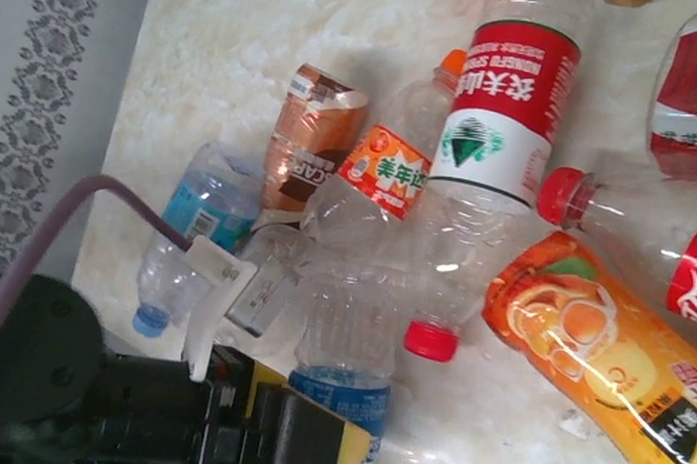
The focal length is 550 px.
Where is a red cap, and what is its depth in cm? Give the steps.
Pixel: (427, 340)
Edge pixels: (406, 333), (456, 350)
Apparent size = sqrt((456 - 406)**2 + (350 - 333)**2) = 53 px
Actual size ~ 3.1 cm
Distance from the camera = focal length * actual size / apparent size = 550 * 3.1 / 53 = 32.2 cm
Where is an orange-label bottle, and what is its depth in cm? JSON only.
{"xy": [665, 403], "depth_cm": 22.3}
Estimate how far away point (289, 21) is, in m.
0.505
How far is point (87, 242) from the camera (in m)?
0.697
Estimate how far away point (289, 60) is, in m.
0.497
